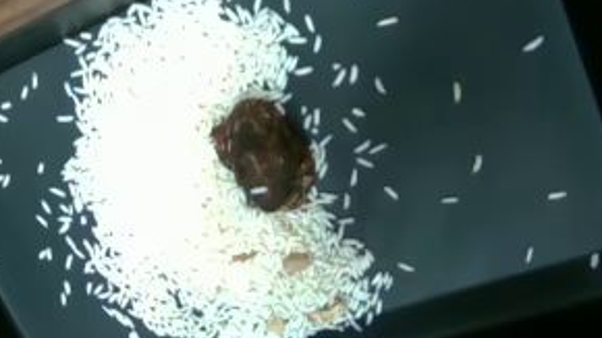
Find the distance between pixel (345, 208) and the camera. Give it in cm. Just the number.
26.1
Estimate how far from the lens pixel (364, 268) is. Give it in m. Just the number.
0.269
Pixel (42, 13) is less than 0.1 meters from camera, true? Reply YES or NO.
NO
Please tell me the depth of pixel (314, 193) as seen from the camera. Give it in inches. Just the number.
10.2
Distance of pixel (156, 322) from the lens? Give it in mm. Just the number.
282
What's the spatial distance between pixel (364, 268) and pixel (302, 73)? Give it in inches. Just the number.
3.1
